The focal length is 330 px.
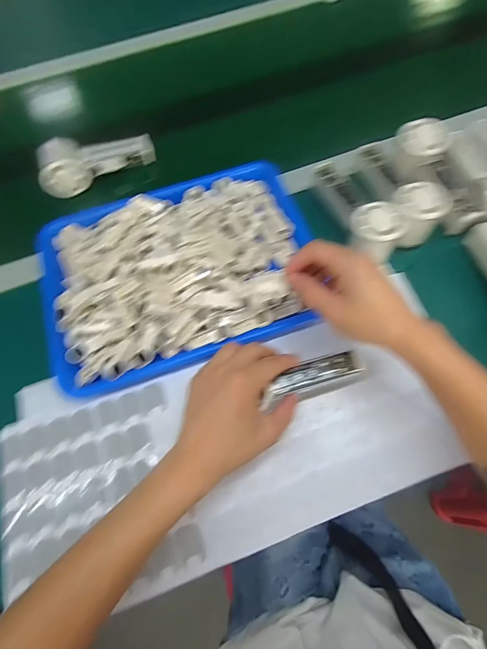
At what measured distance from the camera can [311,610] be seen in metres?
0.387

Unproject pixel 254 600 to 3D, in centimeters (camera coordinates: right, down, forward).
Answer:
(1.4, 33.5, 39.7)

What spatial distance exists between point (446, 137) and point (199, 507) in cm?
52.7

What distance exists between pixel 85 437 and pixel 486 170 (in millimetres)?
597

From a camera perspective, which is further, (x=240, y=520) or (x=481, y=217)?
(x=481, y=217)

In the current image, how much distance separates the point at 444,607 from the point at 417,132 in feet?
1.927

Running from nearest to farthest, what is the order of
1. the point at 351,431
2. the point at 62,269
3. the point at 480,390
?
the point at 480,390
the point at 351,431
the point at 62,269

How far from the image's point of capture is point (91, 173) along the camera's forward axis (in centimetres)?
48.6

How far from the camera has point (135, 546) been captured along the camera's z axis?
24.5 centimetres

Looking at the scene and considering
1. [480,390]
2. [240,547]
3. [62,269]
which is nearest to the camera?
[480,390]

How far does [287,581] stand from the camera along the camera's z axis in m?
0.389

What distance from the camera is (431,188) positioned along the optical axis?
398mm

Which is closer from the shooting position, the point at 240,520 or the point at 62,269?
the point at 240,520

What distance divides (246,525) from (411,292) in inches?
12.65

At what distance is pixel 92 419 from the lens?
36.3cm

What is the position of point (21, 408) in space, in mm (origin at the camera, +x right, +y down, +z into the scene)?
(-258, 98, 380)

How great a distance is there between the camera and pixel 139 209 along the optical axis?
43.8 centimetres

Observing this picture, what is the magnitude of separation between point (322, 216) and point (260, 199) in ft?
0.300

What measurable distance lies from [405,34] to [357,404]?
3.306ft

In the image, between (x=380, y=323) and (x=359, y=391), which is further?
(x=359, y=391)

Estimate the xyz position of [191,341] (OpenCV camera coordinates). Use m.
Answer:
(-0.059, 0.020, 0.374)

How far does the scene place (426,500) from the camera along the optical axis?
0.892 metres

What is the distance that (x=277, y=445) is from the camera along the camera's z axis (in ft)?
1.140
